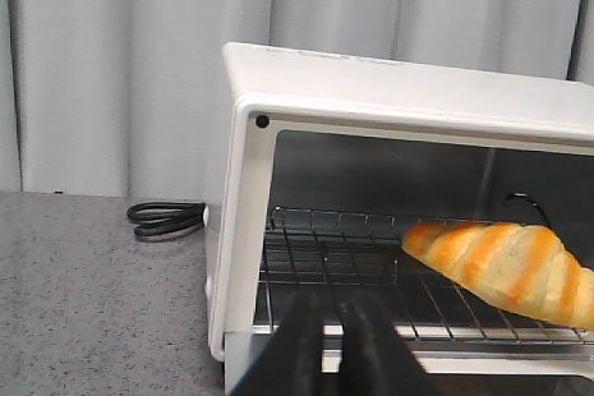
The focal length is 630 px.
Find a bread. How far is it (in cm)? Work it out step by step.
Pixel: (519, 267)
Edges: (506, 310), (530, 225)
Size in the image = sqrt((530 - 506)^2 + (310 - 225)^2) = 88 px
Real size: about 6.2 cm
Distance = focal length * real size / size in the image = 630 * 6.2 / 88 = 44.4 cm
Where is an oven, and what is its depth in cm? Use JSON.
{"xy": [345, 151], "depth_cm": 58.3}
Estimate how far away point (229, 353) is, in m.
0.402
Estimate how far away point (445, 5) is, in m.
0.723
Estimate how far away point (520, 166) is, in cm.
59.4
